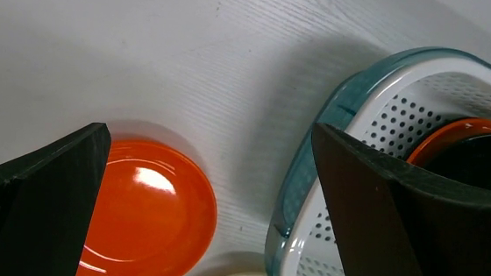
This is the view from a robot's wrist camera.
Along the approach direction, how far must the gripper still advance to reach the orange plate seen at <152, 225>? Tell me briefly. Answer: Roughly 2.1 cm.
Along the approach direction, how far must the gripper still advance to reach the white perforated bin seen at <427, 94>? Tell me briefly. Answer: Roughly 12.3 cm.
Do you need to move left to be aligned with the white perforated bin? Reply YES or NO. Answer: NO
Should the hand be moved left or right to match up with the orange plate seen at <152, 225>? Tell me briefly. Answer: Hmm, left.
